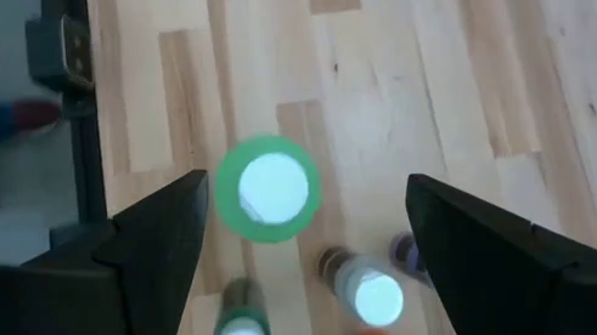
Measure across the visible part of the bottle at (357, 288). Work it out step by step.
True span ≈ 3.0 cm
Edge pixels: (343, 303), (380, 266)
Apparent span = √((380 - 343)² + (303 - 266)²) = 52 px
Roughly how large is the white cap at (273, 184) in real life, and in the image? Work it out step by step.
True span ≈ 2.7 cm
Edge pixels: (273, 153), (273, 223)
Apparent span = 223 - 153 = 70 px
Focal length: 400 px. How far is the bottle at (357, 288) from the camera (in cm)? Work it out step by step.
Distance from the camera = focal length · true span / apparent span = 400 · 3.0 / 52 = 23.1 cm
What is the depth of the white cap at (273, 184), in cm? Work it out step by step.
Distance from the camera = focal length · true span / apparent span = 400 · 2.7 / 70 = 15.4 cm
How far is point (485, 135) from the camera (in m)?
0.34
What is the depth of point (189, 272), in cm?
9.1
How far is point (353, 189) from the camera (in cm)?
31.9
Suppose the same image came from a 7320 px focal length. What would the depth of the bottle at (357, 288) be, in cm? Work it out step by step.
Distance from the camera = focal length · true span / apparent span = 7320 · 3.0 / 52 = 422.3 cm
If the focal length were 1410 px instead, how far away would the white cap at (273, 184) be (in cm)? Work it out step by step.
Distance from the camera = focal length · true span / apparent span = 1410 · 2.7 / 70 = 54.4 cm
